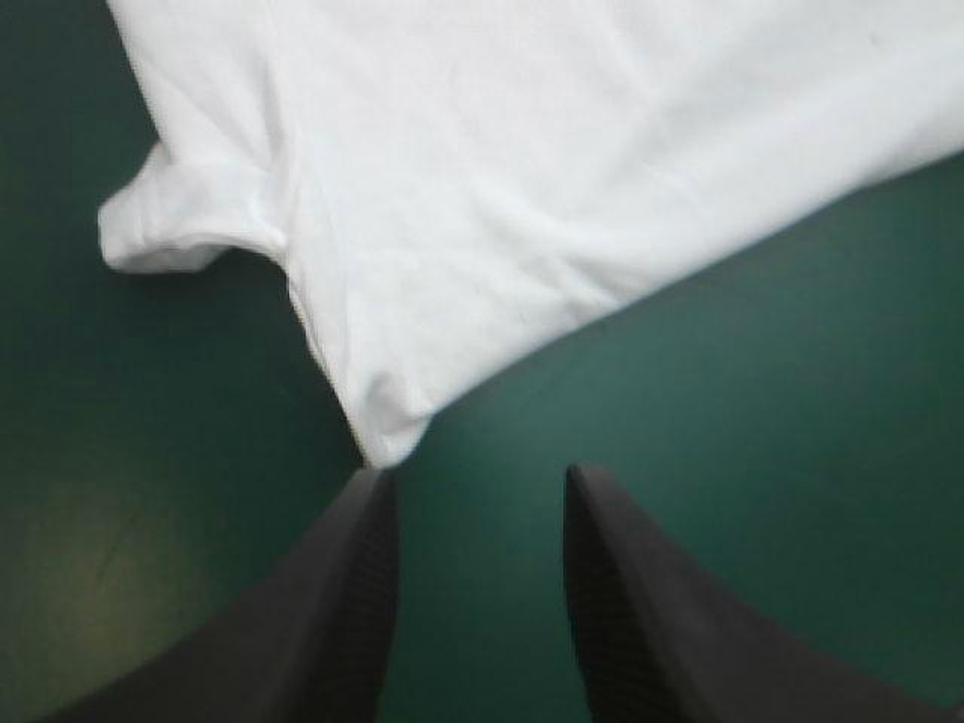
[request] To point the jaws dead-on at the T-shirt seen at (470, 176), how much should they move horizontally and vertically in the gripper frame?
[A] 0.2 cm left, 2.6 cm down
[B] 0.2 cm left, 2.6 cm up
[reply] [B] 0.2 cm left, 2.6 cm up
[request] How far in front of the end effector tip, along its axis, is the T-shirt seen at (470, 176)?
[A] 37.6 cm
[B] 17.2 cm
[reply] [B] 17.2 cm
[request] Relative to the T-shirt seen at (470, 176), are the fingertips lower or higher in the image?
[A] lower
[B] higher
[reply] [A] lower
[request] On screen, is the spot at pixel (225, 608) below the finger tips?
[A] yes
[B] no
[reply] [A] yes
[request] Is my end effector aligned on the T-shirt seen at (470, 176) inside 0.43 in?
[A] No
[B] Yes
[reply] [A] No
